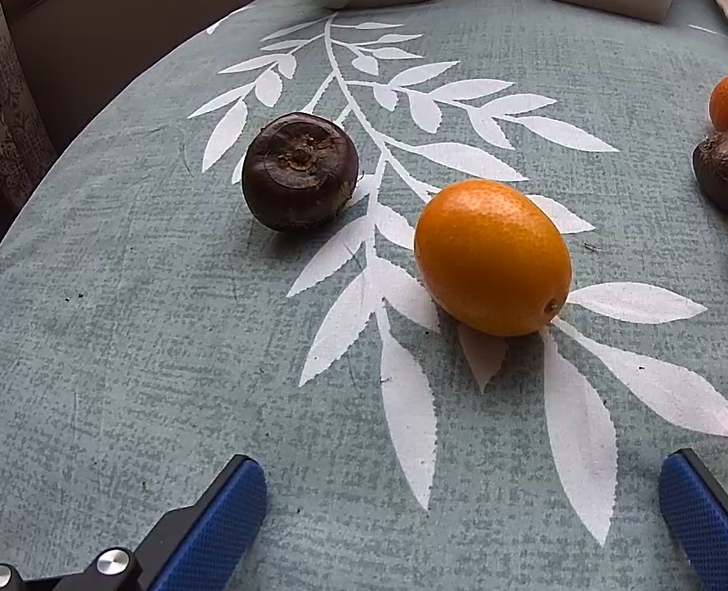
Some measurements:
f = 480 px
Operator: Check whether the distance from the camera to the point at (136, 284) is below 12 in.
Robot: yes
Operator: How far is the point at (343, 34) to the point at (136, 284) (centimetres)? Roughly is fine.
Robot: 20 cm
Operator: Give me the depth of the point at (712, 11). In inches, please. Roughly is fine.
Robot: It's 10 in away.
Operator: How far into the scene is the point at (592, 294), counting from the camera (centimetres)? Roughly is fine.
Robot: That's 13 cm.
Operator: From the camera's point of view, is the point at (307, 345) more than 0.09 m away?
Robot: yes
